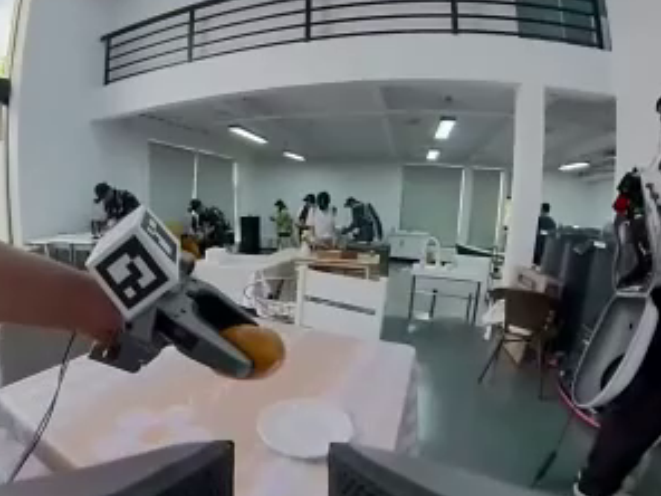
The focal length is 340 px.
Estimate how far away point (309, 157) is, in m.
6.135
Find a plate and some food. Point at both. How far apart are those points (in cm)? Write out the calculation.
Plate: at (307, 430), depth ≈ 51.4 cm
Food: at (257, 349), depth ≈ 35.9 cm
Difference across the image ≈ 17.6 cm
Depth difference = 51.4 - 35.9 = 15.5 cm
Total distance = √(difference across the image² + depth difference²) = √(17.6² + 15.5²) = 23.5 cm
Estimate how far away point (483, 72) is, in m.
2.600
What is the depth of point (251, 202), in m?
6.627
